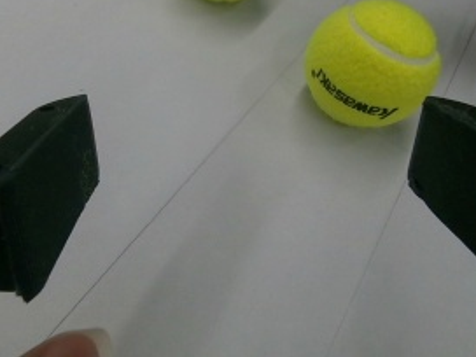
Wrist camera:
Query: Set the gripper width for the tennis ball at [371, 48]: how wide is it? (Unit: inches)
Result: Best guess: 2.4 in.
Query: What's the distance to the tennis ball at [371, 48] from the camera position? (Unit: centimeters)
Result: About 17.4 cm from the camera.
